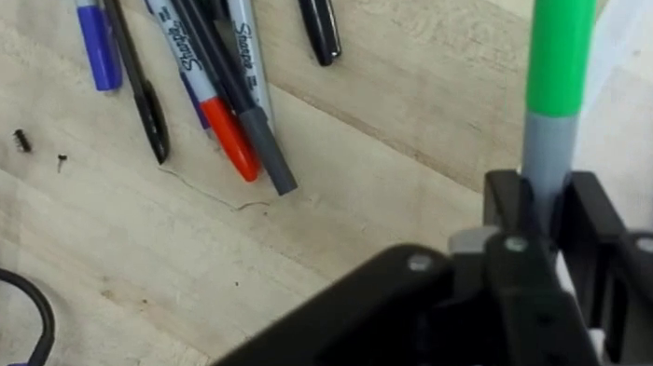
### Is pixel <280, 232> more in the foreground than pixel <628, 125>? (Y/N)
N.

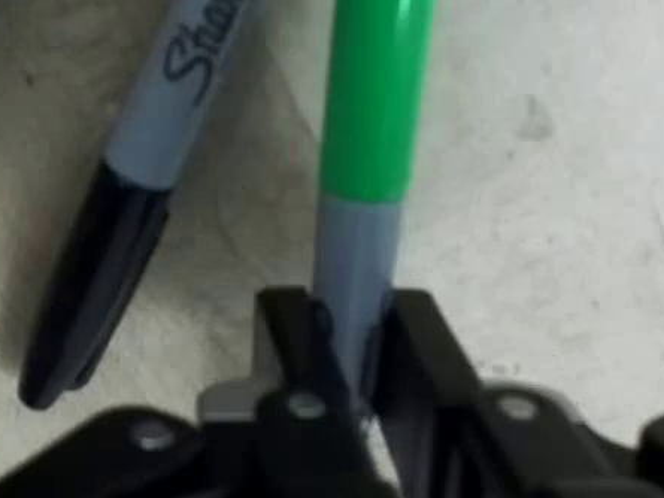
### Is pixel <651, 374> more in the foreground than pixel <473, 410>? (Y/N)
N.

